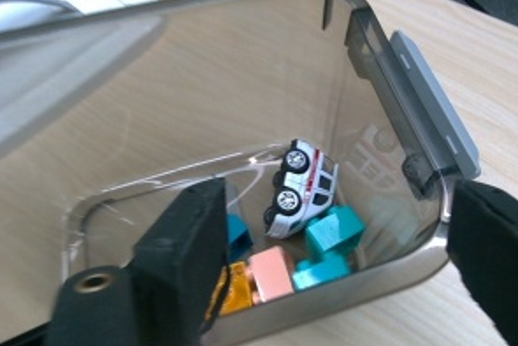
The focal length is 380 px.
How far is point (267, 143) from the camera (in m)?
0.30
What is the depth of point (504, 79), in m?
0.34
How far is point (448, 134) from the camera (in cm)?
16.9
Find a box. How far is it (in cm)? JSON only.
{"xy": [390, 57], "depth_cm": 17.6}
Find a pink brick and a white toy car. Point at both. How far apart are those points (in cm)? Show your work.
Pink brick: at (271, 273), depth ≈ 22.0 cm
White toy car: at (302, 185), depth ≈ 23.8 cm
Difference in the image plane ≈ 5.3 cm
Depth difference = 23.8 - 22.0 = 1.8 cm
Straight-line distance = sqrt(difference in the image plane^2 + depth difference^2) = sqrt(5.3^2 + 1.8^2) = 5.6 cm
